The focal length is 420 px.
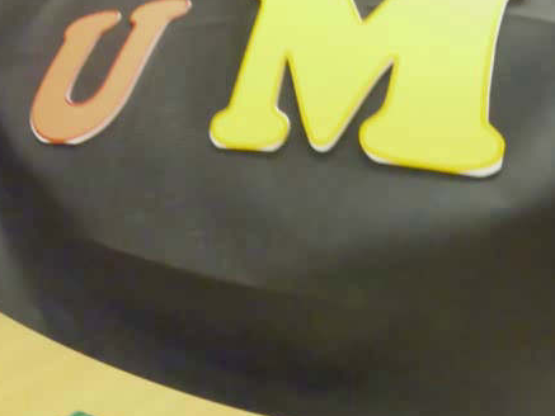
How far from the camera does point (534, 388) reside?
1.092 feet

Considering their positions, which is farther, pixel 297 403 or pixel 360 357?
pixel 297 403

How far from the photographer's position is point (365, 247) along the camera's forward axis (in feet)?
1.31

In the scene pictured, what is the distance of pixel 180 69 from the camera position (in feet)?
1.73

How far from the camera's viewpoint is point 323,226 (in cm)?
41.9

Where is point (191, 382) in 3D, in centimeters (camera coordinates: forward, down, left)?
(52.5, 26.4, 14.1)

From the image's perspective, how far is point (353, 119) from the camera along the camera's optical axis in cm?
41.1

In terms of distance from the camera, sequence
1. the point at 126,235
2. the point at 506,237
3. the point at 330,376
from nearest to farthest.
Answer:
the point at 506,237 → the point at 330,376 → the point at 126,235

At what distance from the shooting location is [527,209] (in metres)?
0.33

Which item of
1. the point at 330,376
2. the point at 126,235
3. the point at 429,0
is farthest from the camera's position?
the point at 126,235

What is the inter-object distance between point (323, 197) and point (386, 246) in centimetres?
8.8

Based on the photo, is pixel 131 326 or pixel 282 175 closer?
pixel 282 175

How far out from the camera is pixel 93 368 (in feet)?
1.72

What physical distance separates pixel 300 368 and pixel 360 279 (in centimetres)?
15.2

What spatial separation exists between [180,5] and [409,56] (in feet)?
1.31

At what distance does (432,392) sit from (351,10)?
50.9cm

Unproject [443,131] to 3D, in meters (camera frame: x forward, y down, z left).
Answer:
(0.364, -0.088, -0.154)

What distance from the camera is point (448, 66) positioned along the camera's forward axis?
1.198 feet

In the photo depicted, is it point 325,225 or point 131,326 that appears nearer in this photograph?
point 325,225

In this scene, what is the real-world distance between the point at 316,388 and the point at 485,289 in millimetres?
244

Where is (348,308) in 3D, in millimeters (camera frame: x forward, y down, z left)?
(413, 120, -73)

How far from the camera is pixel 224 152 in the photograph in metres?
0.48

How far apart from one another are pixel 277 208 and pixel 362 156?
0.11 m
